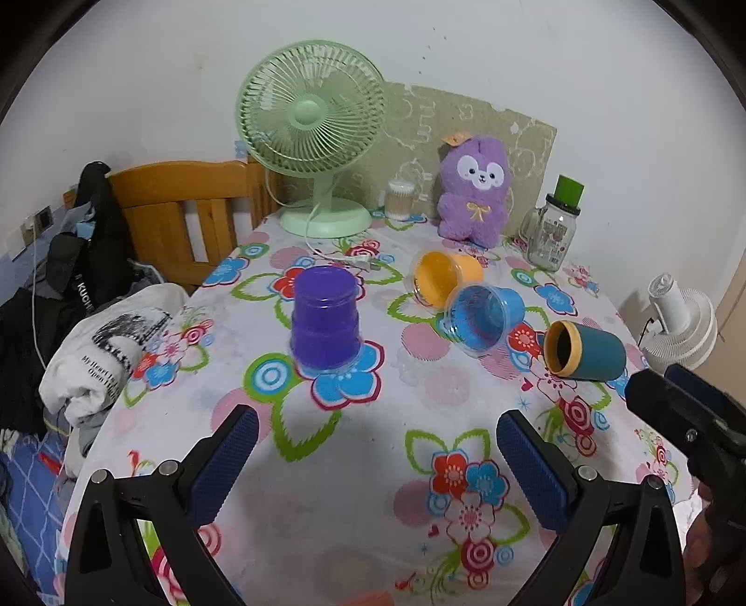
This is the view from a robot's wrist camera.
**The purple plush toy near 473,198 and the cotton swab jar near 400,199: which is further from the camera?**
the cotton swab jar

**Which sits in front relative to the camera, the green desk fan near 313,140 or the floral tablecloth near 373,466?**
the floral tablecloth

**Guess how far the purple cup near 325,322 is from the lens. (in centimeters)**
23.3cm

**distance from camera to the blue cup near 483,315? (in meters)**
0.322m

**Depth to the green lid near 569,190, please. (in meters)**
0.388m

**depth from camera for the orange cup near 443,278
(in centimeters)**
35.5cm

